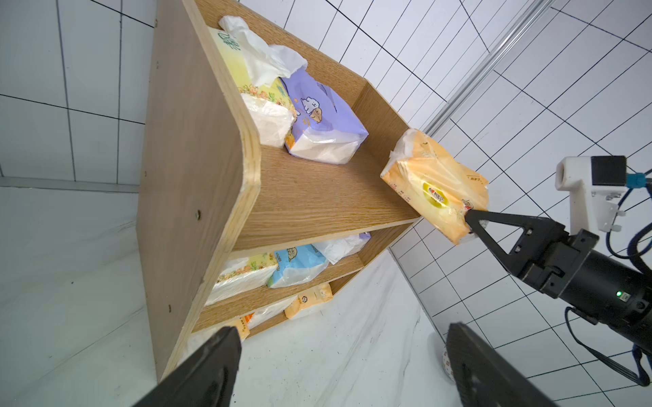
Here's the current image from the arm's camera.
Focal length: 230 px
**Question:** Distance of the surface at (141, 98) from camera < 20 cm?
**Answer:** No

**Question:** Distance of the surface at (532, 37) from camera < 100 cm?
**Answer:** Yes

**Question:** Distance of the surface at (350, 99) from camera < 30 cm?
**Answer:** No

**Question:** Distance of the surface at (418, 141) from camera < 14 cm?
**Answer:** No

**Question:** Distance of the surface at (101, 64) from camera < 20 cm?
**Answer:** No

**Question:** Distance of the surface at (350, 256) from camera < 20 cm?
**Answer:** No

